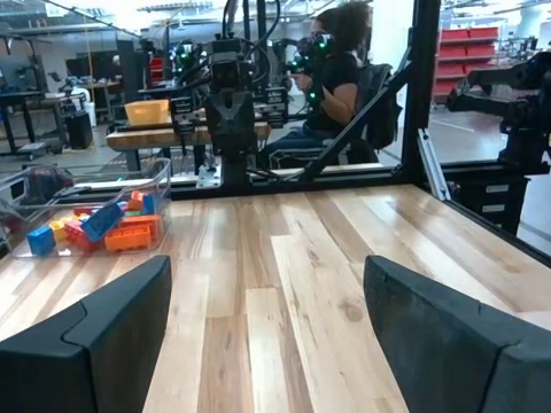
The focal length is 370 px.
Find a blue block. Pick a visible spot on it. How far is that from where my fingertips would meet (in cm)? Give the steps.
Where the fingertips would meet: pixel (272, 274), depth ≈ 11.0 cm
Blue block: pixel (103, 219), depth ≈ 51.8 cm
Forward = object depth - fingertip depth = 51.8 - 11.0 = 40.8 cm
Right of the fingertips ≈ -19.7 cm
Down from the fingertips ≈ -0.5 cm
Distance = √(forward² + right² + down²) = √(40.8² + (-19.7)² + (-0.5)²) = 45.3 cm
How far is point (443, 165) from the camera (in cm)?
78.9
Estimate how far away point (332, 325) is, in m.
0.363
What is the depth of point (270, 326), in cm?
36.8
